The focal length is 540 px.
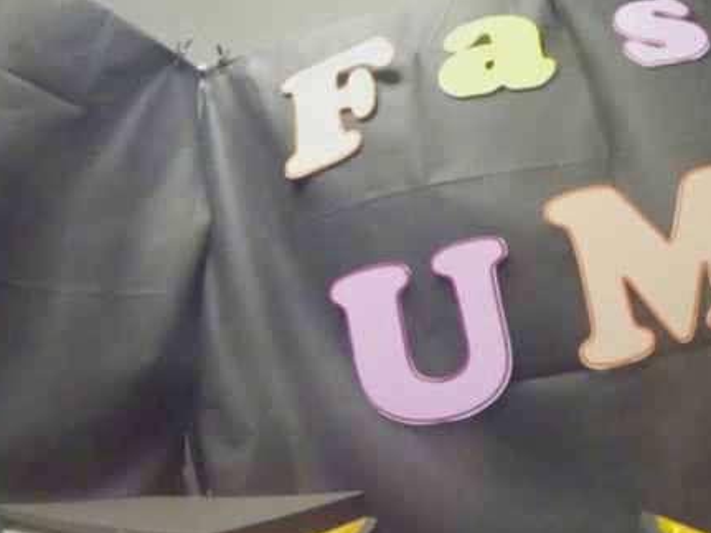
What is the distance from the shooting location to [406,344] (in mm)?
803

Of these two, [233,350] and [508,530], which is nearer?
[508,530]

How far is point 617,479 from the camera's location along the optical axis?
611 mm

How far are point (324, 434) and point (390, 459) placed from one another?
0.114 meters

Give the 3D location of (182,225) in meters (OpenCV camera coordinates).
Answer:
(-0.340, -0.094, 1.011)

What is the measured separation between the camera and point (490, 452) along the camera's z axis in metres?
0.696

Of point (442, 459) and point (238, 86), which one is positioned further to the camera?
point (238, 86)

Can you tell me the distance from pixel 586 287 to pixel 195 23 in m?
2.199

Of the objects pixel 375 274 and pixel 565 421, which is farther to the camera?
pixel 375 274

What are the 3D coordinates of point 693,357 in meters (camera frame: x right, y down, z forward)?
(0.456, 0.140, 0.623)

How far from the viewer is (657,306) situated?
667 millimetres

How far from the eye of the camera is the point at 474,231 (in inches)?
32.55

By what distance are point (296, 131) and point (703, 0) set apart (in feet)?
2.993

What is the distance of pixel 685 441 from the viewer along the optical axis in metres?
0.588

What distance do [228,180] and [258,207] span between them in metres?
0.104

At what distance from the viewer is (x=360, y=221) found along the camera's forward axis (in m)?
0.924

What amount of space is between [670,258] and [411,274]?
1.302 ft

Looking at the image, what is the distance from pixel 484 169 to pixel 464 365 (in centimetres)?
37.1

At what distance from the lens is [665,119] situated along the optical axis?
766 millimetres

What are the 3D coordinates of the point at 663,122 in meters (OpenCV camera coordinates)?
(0.491, -0.290, 0.765)

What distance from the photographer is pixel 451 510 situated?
0.690 meters

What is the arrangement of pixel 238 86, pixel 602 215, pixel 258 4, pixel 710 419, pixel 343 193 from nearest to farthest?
1. pixel 710 419
2. pixel 602 215
3. pixel 343 193
4. pixel 238 86
5. pixel 258 4

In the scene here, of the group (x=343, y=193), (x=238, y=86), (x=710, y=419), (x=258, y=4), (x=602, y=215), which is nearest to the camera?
(x=710, y=419)
